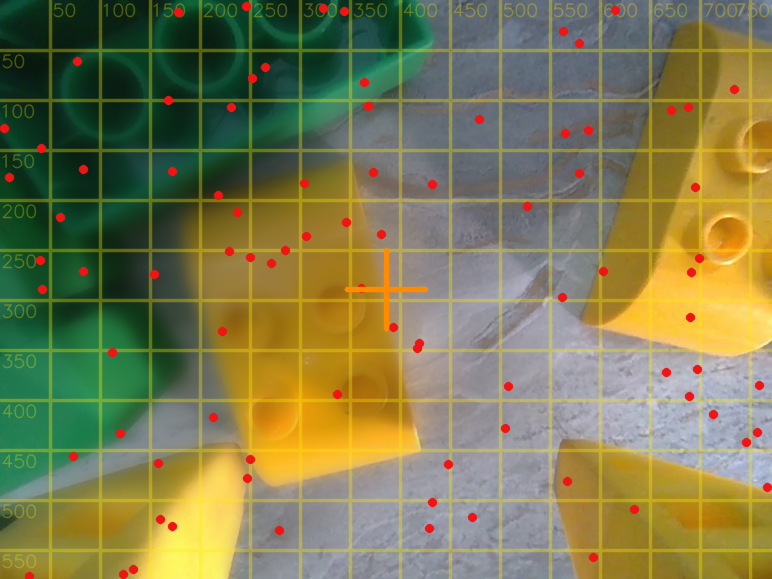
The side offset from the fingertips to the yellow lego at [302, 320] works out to 1.7 centimetres to the left.
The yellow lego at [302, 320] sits 8.2 centimetres from the camera.
